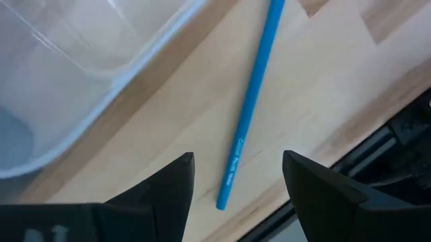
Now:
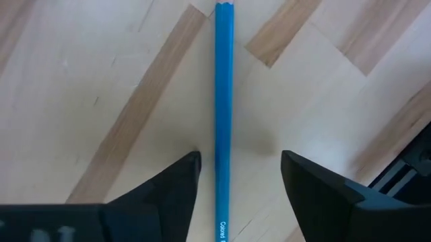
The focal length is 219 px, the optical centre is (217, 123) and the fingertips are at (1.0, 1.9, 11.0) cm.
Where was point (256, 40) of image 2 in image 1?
out of view
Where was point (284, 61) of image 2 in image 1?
[320, 15]
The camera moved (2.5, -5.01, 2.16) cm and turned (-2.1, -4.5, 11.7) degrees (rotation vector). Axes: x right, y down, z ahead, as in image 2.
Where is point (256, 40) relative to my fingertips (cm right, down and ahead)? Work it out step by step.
Match in image 1: out of view, so can't triangulate
Depth by eye ≈ 9.0 cm
Right of the camera = (x - centre x) · depth / focal length = (256 - 217) · 9.0 / 219 = 1.6 cm
Down from the camera = (y - centre y) · depth / focal length = (40 - 123) · 9.0 / 219 = -3.4 cm
From the fingertips = (right, down, depth) - fingertips = (1.6, -3.4, 9.0) - (1.0, 1.9, 11.0) = (0.6, -5.3, -2.0) cm
Would closing now pinch that exact spot? no
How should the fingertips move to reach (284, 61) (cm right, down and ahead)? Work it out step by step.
Match in image 1: (320, 15)
Lens distortion: small
With the camera's turn undone = (320, 15) rotated by (2.1, 4.5, -11.7) degrees = (317, -21)
Shift in y = -21 - 61 = -82 px
Pixels from centre = -21 - 123 = -144 px
Depth = (focal length · move down - pixels from centre · move ahead) / shift = (219 · (-5.01) - (-144) · 2.16) / (-82) = (-1097.19 - (-311.04)) / (-82) = -786.15 / (-82) = 9.6 cm
Right of the camera = (x - centre x) · depth / focal length = (284 - 217) · 9.6 / 219 = 2.9 cm
Down from the camera = (y - centre y) · depth / focal length = (61 - 123) · 9.6 / 219 = -2.7 cm
From the fingertips = (right, down, depth) - fingertips = (2.9, -2.7, 9.6) - (1.0, 1.9, 11.0) = (1.9, -4.6, -1.4) cm
Would closing now pinch that exact spot? no
